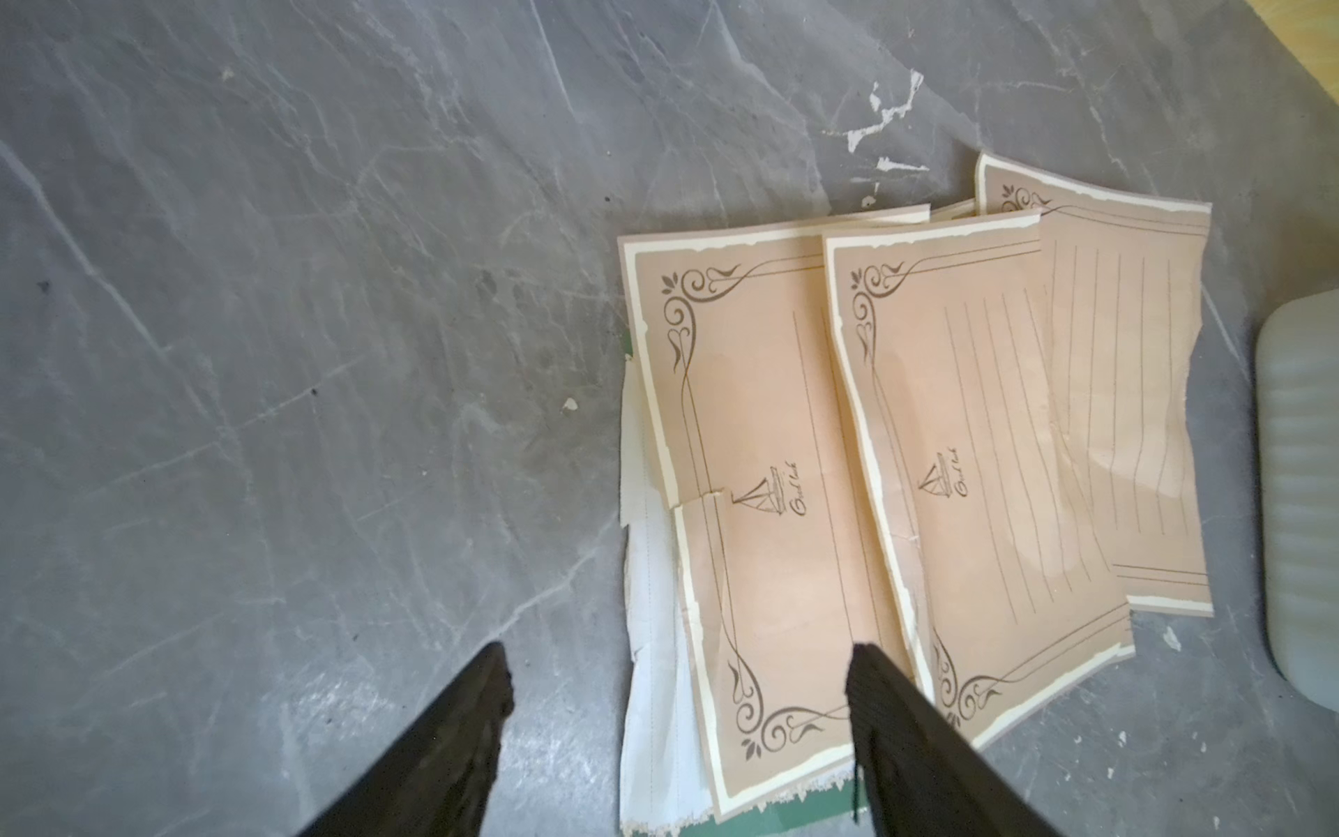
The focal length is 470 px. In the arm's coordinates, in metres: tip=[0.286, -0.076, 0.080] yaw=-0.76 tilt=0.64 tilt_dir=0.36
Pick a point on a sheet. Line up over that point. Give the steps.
Sheet: at (1020, 614)
Where the gripper would land: (610, 580)
Gap right in the image ≈ 0.164 m
Gap up in the image ≈ -0.021 m
Image right, in the arm's axes = (cos(yaw), sin(yaw)) = (cos(-0.76), sin(-0.76)) = (0.725, -0.689)
Image up, in the arm's axes = (-sin(yaw), cos(yaw)) = (0.689, 0.725)
Move = gap right · image right + gap up · image up = 0.164 · (0.725, -0.689) + (-0.021) · (0.689, 0.725) = (0.104, -0.128) m
New position = tip + move = (0.286, -0.076) + (0.104, -0.128) = (0.390, -0.204) m
Length of the move = √(0.104² + (-0.128)²) = 0.165 m
Already lined up (within 0.02 m)? 0.165 ≥ 0.02, so no
